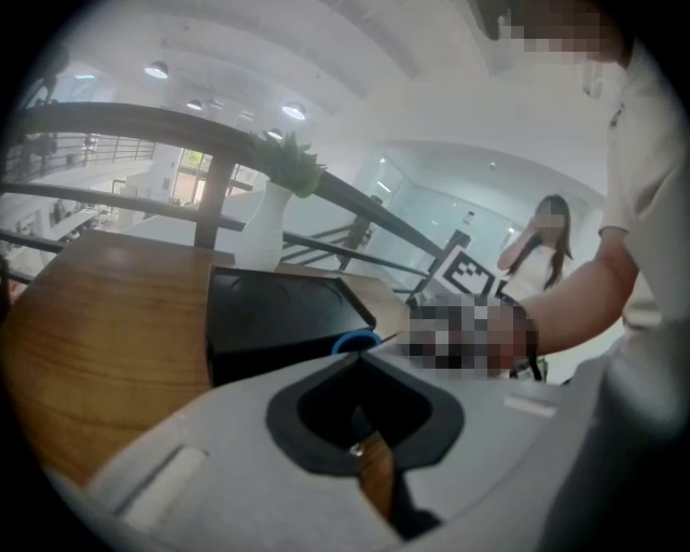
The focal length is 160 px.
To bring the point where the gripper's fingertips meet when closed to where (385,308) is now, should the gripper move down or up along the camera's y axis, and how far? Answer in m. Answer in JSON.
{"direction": "down", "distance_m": 0.061}

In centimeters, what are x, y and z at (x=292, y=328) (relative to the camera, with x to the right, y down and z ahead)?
(-7.5, 6.8, 19.5)

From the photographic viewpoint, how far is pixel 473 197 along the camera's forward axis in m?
2.82

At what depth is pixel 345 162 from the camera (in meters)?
3.25

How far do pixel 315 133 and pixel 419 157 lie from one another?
3.09 m

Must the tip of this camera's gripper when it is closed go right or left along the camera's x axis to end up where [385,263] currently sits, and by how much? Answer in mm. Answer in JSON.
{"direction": "right", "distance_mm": 182}

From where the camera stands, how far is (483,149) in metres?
1.15

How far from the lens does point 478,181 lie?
8.817 ft

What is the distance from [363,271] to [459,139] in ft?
9.43

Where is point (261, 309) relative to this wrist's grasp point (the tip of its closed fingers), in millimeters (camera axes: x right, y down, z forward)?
(-124, -8, 81)

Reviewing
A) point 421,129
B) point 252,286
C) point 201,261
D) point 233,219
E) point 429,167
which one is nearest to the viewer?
point 252,286

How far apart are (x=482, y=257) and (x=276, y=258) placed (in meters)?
3.80

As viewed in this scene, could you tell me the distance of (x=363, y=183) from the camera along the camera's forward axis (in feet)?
10.78

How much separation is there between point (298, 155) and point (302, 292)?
250 millimetres

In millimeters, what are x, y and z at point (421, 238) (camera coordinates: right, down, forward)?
(423, -221, 941)

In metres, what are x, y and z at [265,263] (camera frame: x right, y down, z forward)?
(-0.181, -0.024, 0.319)

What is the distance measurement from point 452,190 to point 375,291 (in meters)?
3.88

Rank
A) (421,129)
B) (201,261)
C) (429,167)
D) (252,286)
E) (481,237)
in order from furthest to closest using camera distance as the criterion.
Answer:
(429,167) → (481,237) → (421,129) → (201,261) → (252,286)

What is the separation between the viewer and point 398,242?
162.22 inches

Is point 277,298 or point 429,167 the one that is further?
point 429,167

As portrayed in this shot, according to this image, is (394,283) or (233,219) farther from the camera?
(394,283)

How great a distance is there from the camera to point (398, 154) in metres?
3.11

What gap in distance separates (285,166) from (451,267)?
1.019 ft

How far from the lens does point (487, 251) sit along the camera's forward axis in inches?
108.43

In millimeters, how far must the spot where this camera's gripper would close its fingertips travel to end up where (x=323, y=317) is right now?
141

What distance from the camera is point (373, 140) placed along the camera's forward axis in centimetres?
233.3
